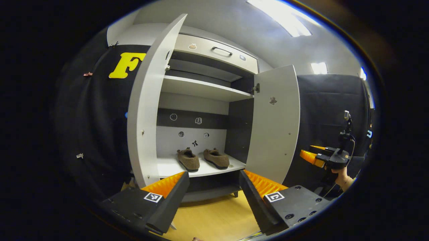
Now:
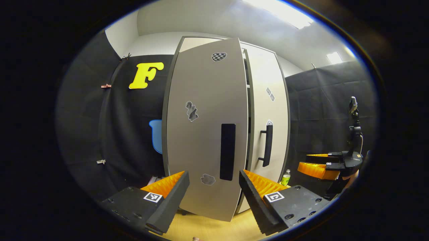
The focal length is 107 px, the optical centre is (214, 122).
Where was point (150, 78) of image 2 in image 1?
[131, 68]
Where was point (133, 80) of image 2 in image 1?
[114, 69]
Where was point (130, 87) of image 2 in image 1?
[110, 76]
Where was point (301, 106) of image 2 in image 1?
hidden
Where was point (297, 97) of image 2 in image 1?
hidden
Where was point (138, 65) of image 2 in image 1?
[122, 54]
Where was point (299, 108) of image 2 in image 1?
hidden
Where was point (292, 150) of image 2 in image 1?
hidden
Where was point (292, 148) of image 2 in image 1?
hidden
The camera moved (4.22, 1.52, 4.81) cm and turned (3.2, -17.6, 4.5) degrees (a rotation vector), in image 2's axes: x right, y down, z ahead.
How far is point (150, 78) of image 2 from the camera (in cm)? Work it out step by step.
Same point in image 1: (131, 68)
Lens distortion: too large to triangulate
Depth ≈ 79.5 cm
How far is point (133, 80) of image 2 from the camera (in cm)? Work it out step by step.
Same point in image 1: (114, 69)
Lens distortion: too large to triangulate
Depth ≈ 72.4 cm
